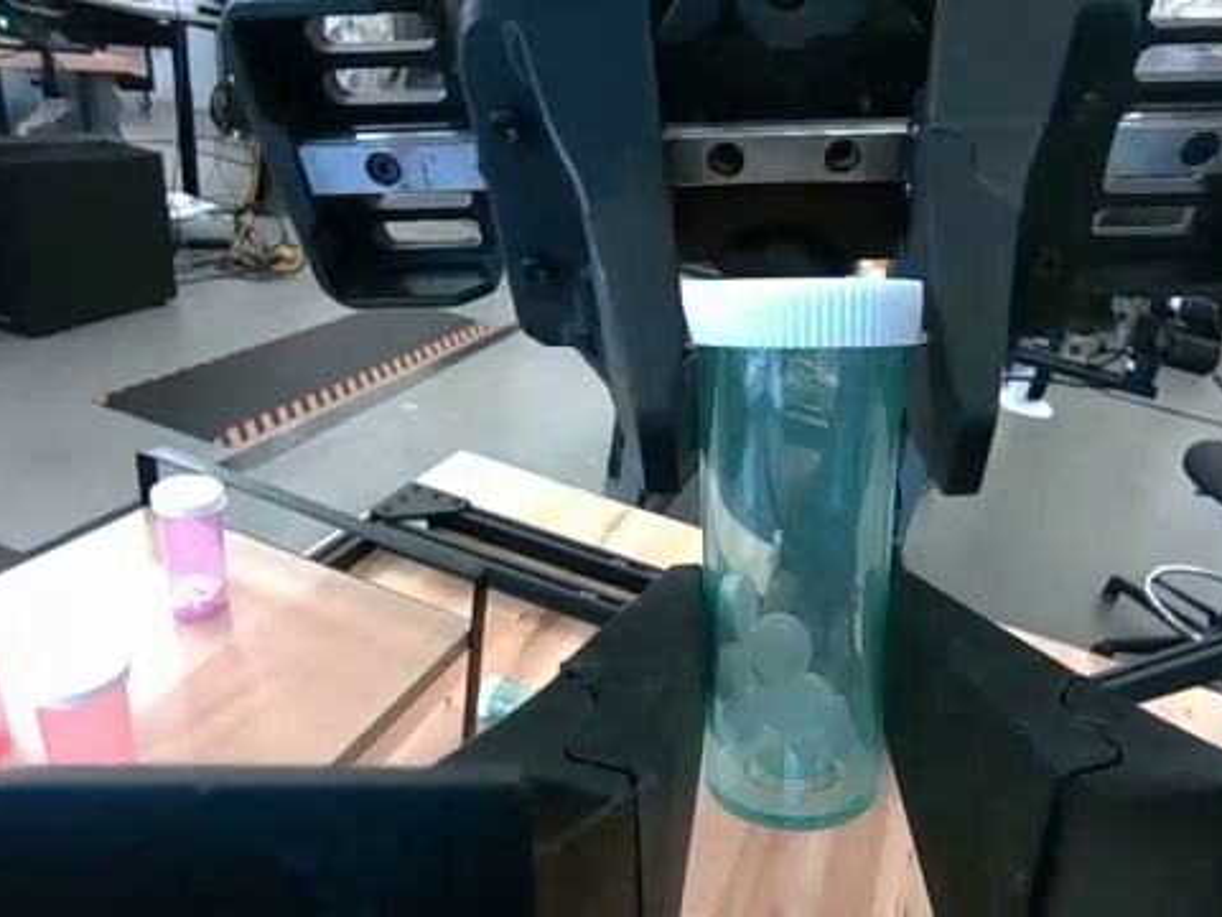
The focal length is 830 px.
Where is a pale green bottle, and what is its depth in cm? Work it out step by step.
Location: (795, 551)
Endpoints: (801, 281), (824, 826)
Apparent size = √((824 - 801)² + (826 - 281)²) = 545 px
Actual size ≈ 6.4 cm
Depth = focal length · actual size / apparent size = 830 · 6.4 / 545 = 9.7 cm
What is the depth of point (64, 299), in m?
2.845
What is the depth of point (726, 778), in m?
0.102
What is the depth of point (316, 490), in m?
2.263
